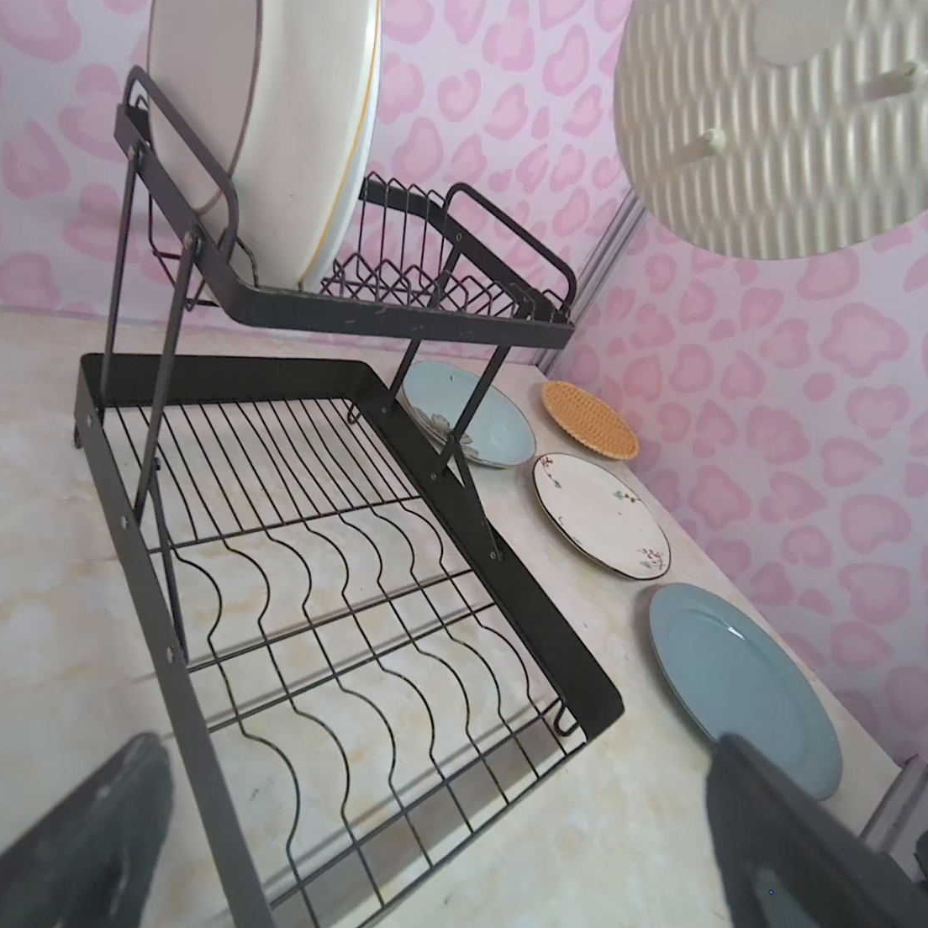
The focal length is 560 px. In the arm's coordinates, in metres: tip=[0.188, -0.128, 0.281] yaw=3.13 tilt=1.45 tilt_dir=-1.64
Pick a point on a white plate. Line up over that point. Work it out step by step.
White plate: at (266, 12)
Where the gripper would land: below the picture
Error right in the picture ≈ -0.098 m
Error up in the picture ≈ 0.216 m
Picture right, in the arm's axes = (cos(yaw), sin(yaw)) = (cos(3.13), sin(3.13)) = (-1.000, 0.012)
Picture up, in the arm's axes = (-sin(yaw), cos(yaw)) = (-0.012, -1.000)
Move = error right × picture right + error up × picture up = -0.098 × (-1.000, 0.012) + 0.216 × (-0.012, -1.000) = (0.095, -0.217) m
New position = tip + move = (0.188, -0.128) + (0.095, -0.217) = (0.283, -0.345) m
Length of the move = √(0.095² + (-0.217)²) = 0.237 m
Lined up before moving (within 0.02 m)? 0.237 ≥ 0.02, so no
